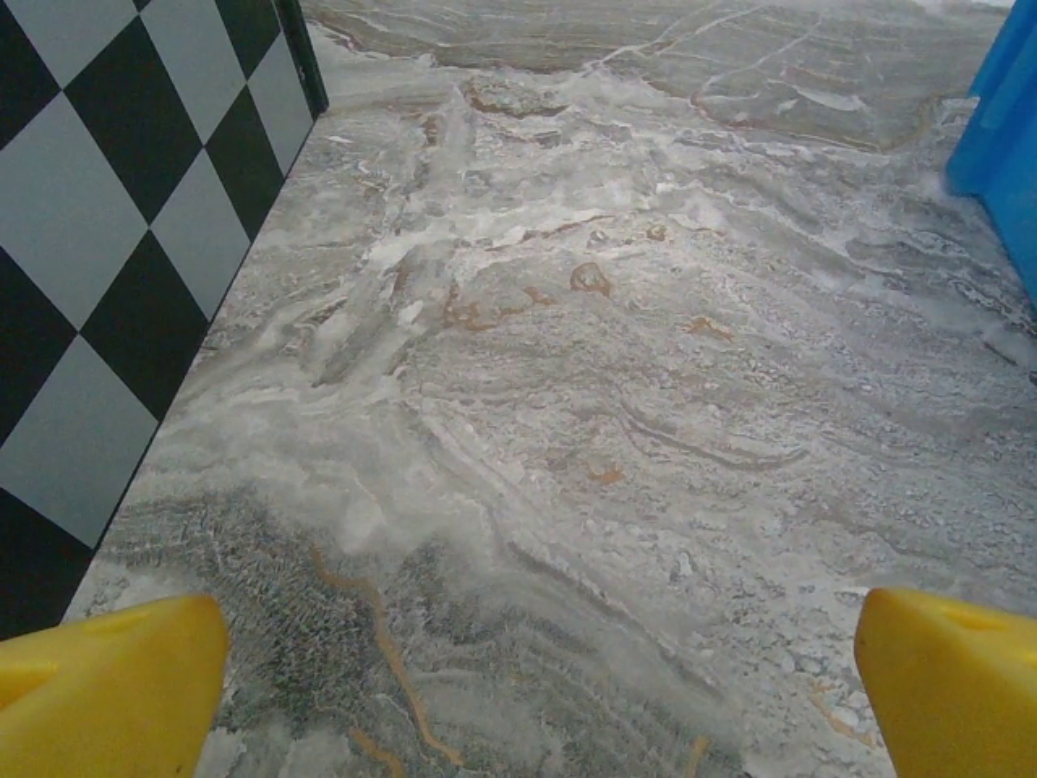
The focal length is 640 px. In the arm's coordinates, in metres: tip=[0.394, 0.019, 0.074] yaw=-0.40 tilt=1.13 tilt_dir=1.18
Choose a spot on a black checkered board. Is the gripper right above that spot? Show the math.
Black checkered board: at (156, 120)
Where the gripper would land: (541, 717)
Offset right in the image ~ -0.108 m
Offset up in the image ~ 0.141 m
Image right, in the arm's axes = (cos(yaw), sin(yaw)) = (cos(-0.40), sin(-0.40)) = (0.921, -0.389)
Image up, in the arm's axes = (-sin(yaw), cos(yaw)) = (0.389, 0.921)
Move = offset right * image right + offset up * image up = -0.108 * (0.921, -0.389) + 0.141 * (0.389, 0.921) = (-0.045, 0.172) m
New position = tip + move = (0.394, 0.019) + (-0.045, 0.172) = (0.349, 0.191) m
Distance to move = sqrt((-0.045)**2 + 0.172**2) = 0.178 m
Lined up (within 0.02 m)? 0.178 >= 0.02, so no
